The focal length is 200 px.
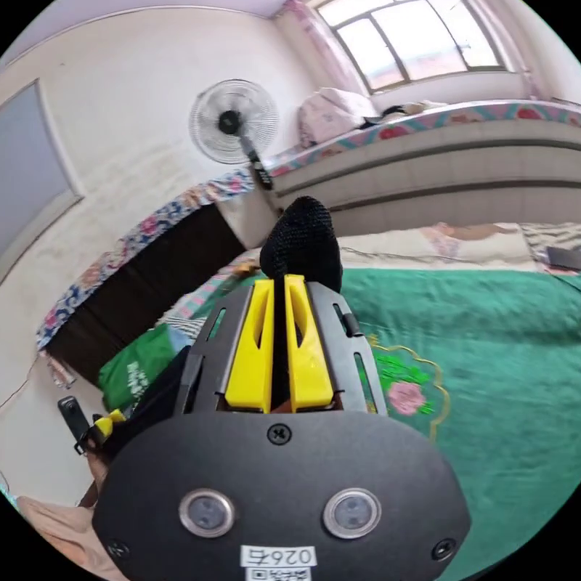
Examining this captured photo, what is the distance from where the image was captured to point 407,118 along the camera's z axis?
0.682 metres

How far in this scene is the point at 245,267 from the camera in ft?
2.980

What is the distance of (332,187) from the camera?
1191 millimetres

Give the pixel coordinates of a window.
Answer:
(407, 27)

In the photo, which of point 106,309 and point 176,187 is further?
point 176,187

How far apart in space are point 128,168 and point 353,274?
1.330 m

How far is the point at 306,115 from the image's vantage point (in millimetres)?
1578

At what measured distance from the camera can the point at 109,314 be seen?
0.794m

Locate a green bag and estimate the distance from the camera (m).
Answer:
[135, 365], 0.583 m

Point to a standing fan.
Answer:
[234, 118]

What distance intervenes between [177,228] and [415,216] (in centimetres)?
137.8

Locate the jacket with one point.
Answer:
(300,245)

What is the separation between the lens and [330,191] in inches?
48.13

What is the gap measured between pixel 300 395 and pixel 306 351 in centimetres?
1.7

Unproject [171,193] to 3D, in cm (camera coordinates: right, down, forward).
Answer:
(-72.9, -58.7, 103.8)

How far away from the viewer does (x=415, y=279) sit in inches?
17.87

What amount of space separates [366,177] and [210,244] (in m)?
1.012

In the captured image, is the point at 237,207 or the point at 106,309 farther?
the point at 237,207

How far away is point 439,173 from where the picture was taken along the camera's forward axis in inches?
30.73

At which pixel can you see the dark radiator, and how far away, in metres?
(139,274), 0.889 metres

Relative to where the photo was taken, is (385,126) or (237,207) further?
(237,207)

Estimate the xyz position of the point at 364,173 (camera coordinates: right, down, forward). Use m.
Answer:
(0.435, -0.666, 1.019)
